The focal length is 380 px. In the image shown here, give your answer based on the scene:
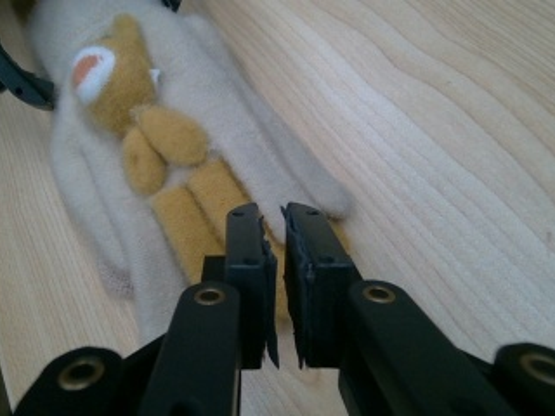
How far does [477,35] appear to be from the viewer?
184mm

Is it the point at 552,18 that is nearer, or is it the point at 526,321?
the point at 526,321

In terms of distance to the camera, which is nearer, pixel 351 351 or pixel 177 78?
pixel 351 351

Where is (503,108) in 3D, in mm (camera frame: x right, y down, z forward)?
(96, -43, 170)

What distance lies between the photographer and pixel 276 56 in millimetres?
195

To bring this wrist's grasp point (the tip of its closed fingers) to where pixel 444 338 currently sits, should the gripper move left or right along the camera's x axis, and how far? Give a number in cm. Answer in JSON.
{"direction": "right", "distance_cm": 2.7}

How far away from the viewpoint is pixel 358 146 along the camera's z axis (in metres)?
0.172

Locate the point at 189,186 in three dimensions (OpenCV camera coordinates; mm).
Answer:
(-35, -9, 145)

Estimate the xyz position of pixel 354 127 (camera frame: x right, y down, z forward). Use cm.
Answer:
(3.4, -3.7, 17.5)

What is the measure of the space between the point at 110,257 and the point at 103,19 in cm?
11.0

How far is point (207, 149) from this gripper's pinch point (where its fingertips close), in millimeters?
53

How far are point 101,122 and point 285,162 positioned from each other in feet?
0.254

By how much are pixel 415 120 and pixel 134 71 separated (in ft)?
0.398

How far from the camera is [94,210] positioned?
0.502 feet

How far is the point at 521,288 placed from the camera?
146 millimetres

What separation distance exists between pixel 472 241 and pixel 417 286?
0.028 m

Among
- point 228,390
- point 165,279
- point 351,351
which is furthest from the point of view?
point 165,279

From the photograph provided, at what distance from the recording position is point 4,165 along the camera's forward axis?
19.5 centimetres

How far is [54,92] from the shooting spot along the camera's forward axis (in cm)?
16.9

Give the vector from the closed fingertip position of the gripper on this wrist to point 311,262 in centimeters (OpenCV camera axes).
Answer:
(0.9, 0.5, -3.6)

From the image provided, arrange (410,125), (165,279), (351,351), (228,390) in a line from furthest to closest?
(410,125) > (165,279) > (351,351) > (228,390)

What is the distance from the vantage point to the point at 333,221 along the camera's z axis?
0.530 feet

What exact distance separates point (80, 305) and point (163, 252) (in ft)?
0.181

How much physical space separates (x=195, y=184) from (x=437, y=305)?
0.102 m

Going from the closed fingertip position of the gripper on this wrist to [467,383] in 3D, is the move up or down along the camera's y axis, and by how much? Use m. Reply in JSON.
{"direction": "down", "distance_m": 0.016}

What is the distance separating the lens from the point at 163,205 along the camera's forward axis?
144 mm

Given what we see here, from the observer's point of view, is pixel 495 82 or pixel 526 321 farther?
pixel 495 82
